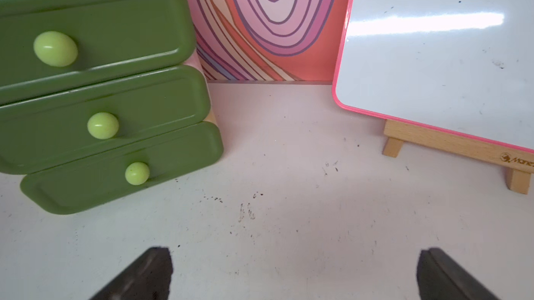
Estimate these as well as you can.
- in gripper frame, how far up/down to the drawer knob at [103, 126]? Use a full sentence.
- For the arm to point straight at the drawer knob at [103, 126], its up/down shift in the end effector's frame is 0.024 m down.
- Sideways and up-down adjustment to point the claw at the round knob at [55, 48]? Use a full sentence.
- The in-plane displacement between the gripper axis and the round knob at [55, 48] amounts to 0.177 m to the left and 0.046 m up.
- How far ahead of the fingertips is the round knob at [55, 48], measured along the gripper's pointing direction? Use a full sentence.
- Along the tool axis, the round knob at [55, 48] sits beyond the tool tip by 0.123 m.
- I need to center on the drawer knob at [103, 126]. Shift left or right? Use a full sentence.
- To reach the drawer knob at [103, 126], the hand has to go left.
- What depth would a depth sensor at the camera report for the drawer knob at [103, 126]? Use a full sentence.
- Along the camera's viewing axis, the drawer knob at [103, 126] is 0.235 m out.
